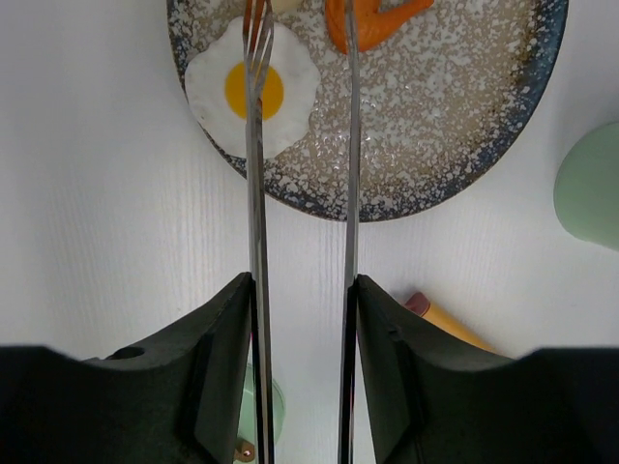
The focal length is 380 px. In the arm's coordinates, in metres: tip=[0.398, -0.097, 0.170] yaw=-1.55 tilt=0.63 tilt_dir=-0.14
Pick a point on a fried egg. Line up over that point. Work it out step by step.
Fried egg: pixel (216, 72)
Spot straight below the gripper: (285, 212)
Offset right in the image ≈ -0.047 m
Offset up in the image ≈ 0.098 m
Image right, in the arm's axes = (cos(yaw), sin(yaw)) = (cos(-1.55), sin(-1.55)) = (0.021, -1.000)
Image up, in the arm's axes = (-sin(yaw), cos(yaw)) = (1.000, 0.021)
Move = offset right * image right + offset up * image up = -0.047 * (0.021, -1.000) + 0.098 * (1.000, 0.021) = (0.097, 0.049) m
Goal = tip + move = (0.398, -0.097) + (0.097, 0.049) = (0.495, -0.048) m
Distance to move = sqrt(0.097^2 + 0.049^2) = 0.109 m
Already lined up (within 0.02 m)? 0.109 >= 0.02, so no
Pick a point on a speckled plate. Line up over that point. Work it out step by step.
Speckled plate: pixel (452, 87)
Spot straight below the gripper: (285, 212)
Offset right in the image ≈ 0.123 m
Offset up in the image ≈ 0.095 m
Image right, in the arm's axes = (cos(yaw), sin(yaw)) = (cos(-1.55), sin(-1.55)) = (0.021, -1.000)
Image up, in the arm's axes = (-sin(yaw), cos(yaw)) = (1.000, 0.021)
Move = offset right * image right + offset up * image up = 0.123 * (0.021, -1.000) + 0.095 * (1.000, 0.021) = (0.098, -0.121) m
Goal = tip + move = (0.398, -0.097) + (0.098, -0.121) = (0.496, -0.218) m
Distance to move = sqrt(0.098^2 + (-0.121)^2) = 0.156 m
Already lined up (within 0.02 m)? 0.156 >= 0.02, so no
